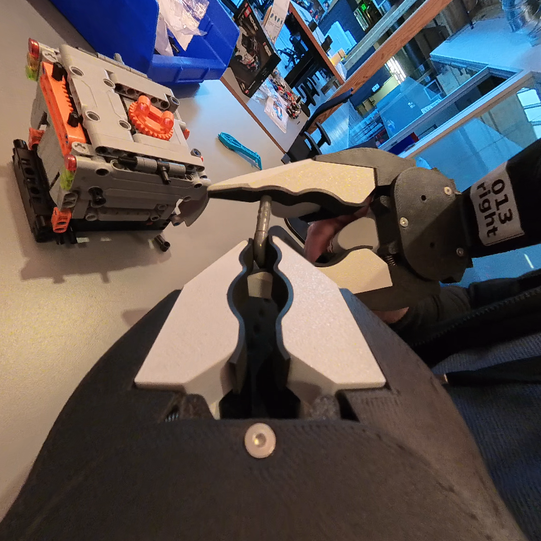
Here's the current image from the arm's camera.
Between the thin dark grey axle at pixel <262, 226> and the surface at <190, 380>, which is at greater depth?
the thin dark grey axle at pixel <262, 226>
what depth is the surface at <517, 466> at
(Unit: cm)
about 16.7 cm
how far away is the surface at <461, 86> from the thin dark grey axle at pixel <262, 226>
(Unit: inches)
about 212.7 in
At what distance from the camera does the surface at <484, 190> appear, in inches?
about 5.8 in
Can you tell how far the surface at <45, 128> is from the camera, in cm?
about 18.0 cm
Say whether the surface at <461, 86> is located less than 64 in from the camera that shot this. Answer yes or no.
no
